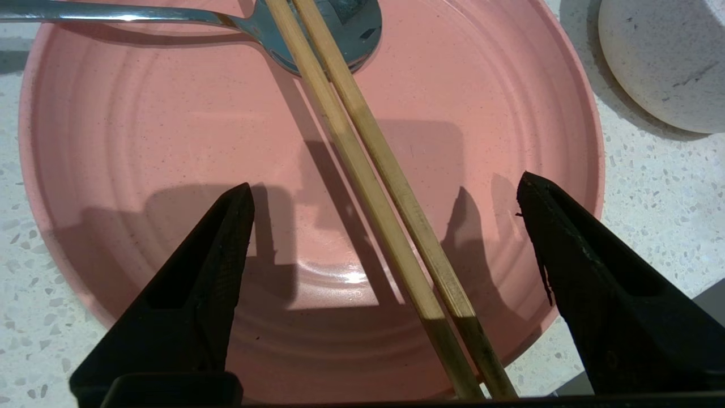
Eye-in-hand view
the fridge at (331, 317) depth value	Fridge not found
